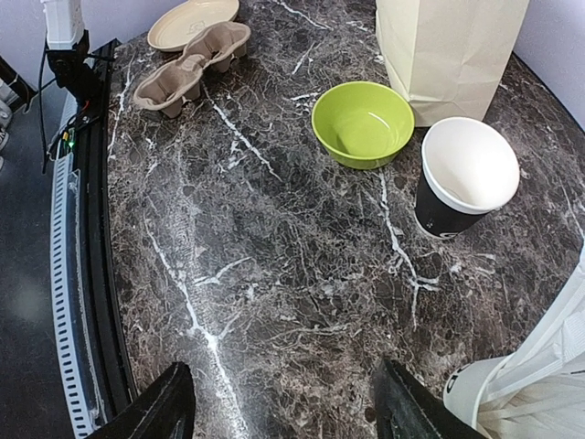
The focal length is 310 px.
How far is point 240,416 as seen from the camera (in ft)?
0.892

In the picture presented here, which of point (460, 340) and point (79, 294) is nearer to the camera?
point (460, 340)

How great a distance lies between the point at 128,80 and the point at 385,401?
0.638 metres

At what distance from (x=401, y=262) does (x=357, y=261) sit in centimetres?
4.6

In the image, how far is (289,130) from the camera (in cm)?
39.3

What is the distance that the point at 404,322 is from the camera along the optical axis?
28.1 centimetres

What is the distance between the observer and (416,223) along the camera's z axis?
0.317 m

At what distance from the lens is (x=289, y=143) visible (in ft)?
1.261

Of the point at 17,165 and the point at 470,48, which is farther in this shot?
the point at 17,165

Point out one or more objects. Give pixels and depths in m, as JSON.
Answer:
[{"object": "tan plate", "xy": [191, 20], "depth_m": 0.554}, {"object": "lime-green bowl", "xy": [364, 123], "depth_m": 0.362}, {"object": "pulp cup carrier", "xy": [191, 68], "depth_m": 0.426}]

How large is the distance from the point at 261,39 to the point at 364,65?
19.1cm

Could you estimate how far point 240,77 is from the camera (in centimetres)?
45.2

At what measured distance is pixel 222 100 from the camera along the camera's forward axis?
0.438m

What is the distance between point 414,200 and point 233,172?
0.715ft

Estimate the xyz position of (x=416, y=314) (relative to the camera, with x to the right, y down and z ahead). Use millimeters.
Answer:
(131, 93, 282)

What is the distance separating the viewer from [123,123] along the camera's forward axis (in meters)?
0.467

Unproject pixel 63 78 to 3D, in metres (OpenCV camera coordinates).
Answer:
(-0.399, -0.257, 0.429)

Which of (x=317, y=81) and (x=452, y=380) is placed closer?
(x=452, y=380)
